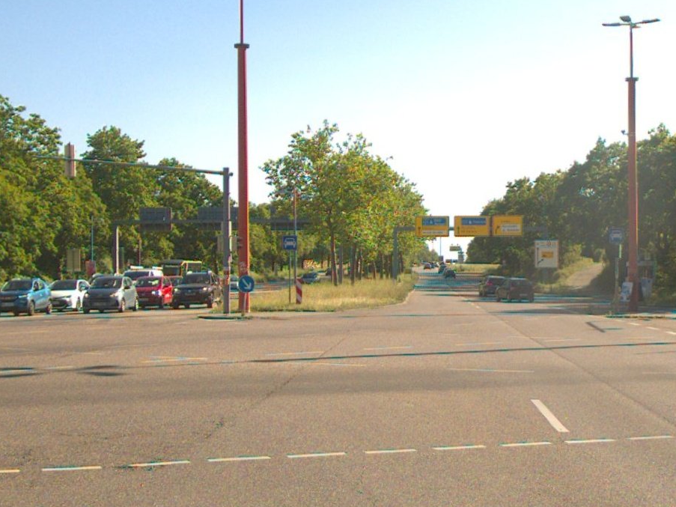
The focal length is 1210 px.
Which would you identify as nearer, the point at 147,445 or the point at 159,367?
the point at 147,445

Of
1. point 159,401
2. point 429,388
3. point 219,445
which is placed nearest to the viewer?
point 219,445

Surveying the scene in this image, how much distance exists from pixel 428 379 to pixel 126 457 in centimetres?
810

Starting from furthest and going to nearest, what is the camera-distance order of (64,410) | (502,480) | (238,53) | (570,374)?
(238,53), (570,374), (64,410), (502,480)

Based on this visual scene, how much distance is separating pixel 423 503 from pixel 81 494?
249 centimetres

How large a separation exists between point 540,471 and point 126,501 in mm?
3314

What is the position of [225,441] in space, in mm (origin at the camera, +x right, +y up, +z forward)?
(-1070, -1717, 11691)

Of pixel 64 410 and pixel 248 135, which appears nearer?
pixel 64 410

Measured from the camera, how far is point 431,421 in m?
12.9

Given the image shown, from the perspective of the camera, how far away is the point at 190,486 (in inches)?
362

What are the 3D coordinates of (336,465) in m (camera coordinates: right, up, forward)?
(-0.01, -1.69, 10.13)

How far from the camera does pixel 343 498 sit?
8.70m

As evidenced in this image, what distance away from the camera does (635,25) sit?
55.1 m

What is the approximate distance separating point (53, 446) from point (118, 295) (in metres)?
40.6

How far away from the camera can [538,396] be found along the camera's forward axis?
51.4 feet

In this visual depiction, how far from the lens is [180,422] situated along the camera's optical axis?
42.5 ft

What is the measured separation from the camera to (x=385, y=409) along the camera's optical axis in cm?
1403

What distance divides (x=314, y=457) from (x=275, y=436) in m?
1.26

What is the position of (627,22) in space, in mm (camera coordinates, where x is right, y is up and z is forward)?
(13116, 9983, 54064)

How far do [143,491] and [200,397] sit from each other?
6589 mm

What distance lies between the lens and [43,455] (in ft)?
35.6

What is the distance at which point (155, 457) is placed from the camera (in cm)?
1070

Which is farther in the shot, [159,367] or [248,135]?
[248,135]
